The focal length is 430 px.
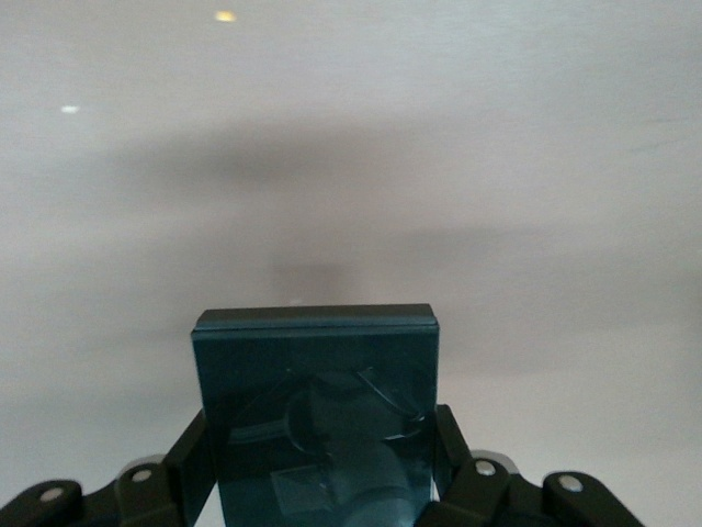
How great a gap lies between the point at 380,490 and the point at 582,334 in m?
0.145

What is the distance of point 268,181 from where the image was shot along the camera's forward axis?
0.198m

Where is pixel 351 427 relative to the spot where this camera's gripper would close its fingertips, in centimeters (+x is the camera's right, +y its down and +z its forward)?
(1.0, -1.0, -3.4)

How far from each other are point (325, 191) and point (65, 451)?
0.775ft

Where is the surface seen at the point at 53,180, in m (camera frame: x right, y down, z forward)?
(-0.144, -0.040, 0.201)

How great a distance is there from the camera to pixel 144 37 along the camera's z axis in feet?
0.582

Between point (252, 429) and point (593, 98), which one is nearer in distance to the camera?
point (252, 429)

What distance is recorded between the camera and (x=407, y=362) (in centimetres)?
12.5

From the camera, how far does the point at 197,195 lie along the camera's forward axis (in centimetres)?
20.2

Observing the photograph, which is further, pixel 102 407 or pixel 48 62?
pixel 102 407

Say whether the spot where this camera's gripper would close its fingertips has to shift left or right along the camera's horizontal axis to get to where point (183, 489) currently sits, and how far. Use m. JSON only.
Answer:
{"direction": "left", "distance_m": 0.037}

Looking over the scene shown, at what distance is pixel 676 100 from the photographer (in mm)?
179

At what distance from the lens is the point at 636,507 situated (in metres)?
0.265

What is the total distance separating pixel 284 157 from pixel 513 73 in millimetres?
105

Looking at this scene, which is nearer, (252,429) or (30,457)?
(252,429)

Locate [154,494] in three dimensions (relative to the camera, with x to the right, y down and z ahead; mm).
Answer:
(-48, 55, 100)

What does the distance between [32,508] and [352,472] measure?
0.083 metres

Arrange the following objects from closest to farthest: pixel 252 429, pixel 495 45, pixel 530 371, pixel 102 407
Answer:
pixel 252 429
pixel 495 45
pixel 530 371
pixel 102 407

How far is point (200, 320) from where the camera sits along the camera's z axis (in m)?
0.125

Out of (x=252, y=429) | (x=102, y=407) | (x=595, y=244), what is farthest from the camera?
(x=102, y=407)

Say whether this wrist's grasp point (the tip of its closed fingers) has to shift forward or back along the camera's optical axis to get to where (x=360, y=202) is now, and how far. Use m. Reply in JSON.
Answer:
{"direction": "forward", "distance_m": 0.037}

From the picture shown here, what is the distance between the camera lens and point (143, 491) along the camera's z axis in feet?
0.334

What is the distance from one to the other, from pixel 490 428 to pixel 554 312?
8.0 centimetres

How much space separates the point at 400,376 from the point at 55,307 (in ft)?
0.664

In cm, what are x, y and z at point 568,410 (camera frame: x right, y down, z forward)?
(12.2, 8.2, 24.0)

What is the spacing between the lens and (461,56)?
0.176 meters

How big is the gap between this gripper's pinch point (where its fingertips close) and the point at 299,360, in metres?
0.052
